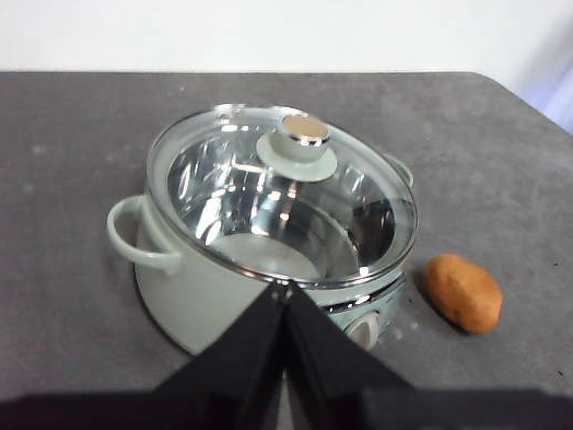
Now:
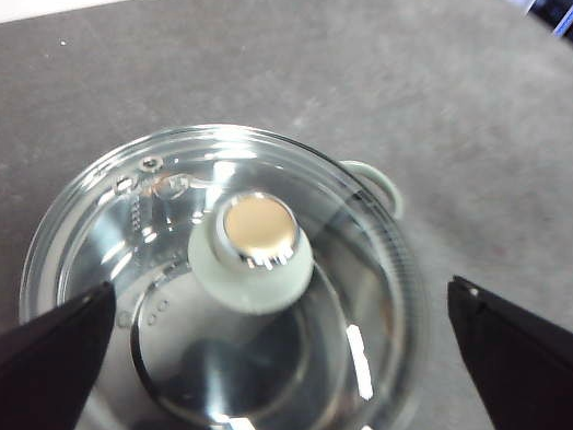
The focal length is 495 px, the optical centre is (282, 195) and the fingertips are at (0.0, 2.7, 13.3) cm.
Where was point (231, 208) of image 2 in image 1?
[289, 117]
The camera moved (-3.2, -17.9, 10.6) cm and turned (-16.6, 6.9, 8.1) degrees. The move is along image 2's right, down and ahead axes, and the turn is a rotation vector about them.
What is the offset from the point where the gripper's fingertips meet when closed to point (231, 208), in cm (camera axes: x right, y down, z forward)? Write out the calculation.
In image 1: (289, 117)
Lens distortion: small
Without the rotation = (289, 117) rotated by (16.6, -6.9, -8.1) degrees = (204, -38)
Disparity in y = -38 − 208 = -246 px
Pixels from centre = -38 − 195 = -233 px
Depth = (focal length × move down − pixels from centre × move ahead) ÷ disparity = (495 × (-17.9) − (-233) × 10.6) ÷ (-246) = (-8860.5 − (-2469.8)) ÷ (-246) = -6390.7 ÷ (-246) = 26.0 cm
Right of the camera = (x − centre x) × depth ÷ focal length = (231 − 282) × 26.0 ÷ 495 = -2.7 cm
Down from the camera = (y − centre y) × depth ÷ focal length = (208 − 195) × 26.0 ÷ 495 = 0.7 cm
From the fingertips = (right, down, depth) − fingertips = (-2.7, 0.7, 26.0) − (0.0, 2.7, 13.3) = (-2.7, -2.0, 12.7) cm
Would closing now pinch that exact spot? no
